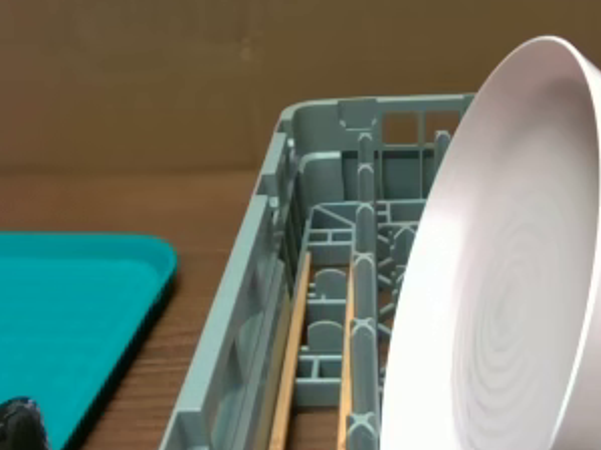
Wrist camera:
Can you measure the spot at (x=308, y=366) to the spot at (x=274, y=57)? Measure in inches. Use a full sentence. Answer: The estimated distance from the spot at (x=274, y=57) to the spot at (x=308, y=366) is 13.0in.
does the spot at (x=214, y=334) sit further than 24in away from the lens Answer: No
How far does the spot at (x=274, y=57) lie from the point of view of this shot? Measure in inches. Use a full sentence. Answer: The camera's distance to the spot at (x=274, y=57) comes out to 23.5in.
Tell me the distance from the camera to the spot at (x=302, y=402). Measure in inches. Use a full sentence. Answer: Seen from the camera, the spot at (x=302, y=402) lies at a depth of 13.8in.
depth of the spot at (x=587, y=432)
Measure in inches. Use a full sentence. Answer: Looking through the camera, the spot at (x=587, y=432) is about 5.5in away.
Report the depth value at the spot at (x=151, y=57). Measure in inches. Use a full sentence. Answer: The camera sees the spot at (x=151, y=57) at a depth of 24.2in.
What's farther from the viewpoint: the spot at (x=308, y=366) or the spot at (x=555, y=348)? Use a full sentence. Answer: Of the spot at (x=308, y=366) and the spot at (x=555, y=348), the camera is farther from the spot at (x=308, y=366).
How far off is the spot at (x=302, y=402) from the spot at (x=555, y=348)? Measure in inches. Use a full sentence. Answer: The distance from the spot at (x=555, y=348) to the spot at (x=302, y=402) is 7.0in.
